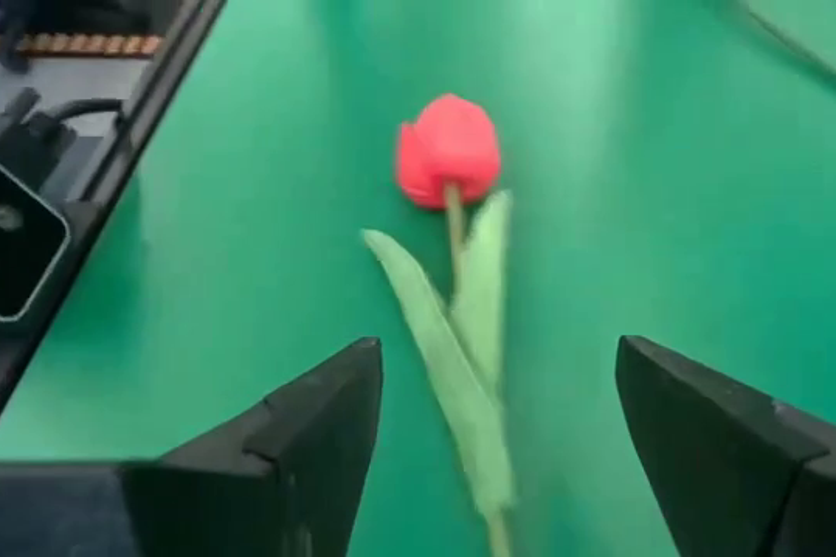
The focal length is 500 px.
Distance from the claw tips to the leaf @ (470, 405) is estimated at 2.0 in.
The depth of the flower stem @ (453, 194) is 7.3 in.
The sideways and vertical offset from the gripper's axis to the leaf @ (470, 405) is 0.2 in left and 1.4 in down.
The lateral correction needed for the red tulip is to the left.
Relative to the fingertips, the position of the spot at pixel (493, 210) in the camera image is higher.
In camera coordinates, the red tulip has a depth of 7.0 in.
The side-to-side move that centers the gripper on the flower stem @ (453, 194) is 0.4 in left.
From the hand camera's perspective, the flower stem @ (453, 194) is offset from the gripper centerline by 0.7 in up.
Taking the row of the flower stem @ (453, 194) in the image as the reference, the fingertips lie below it.
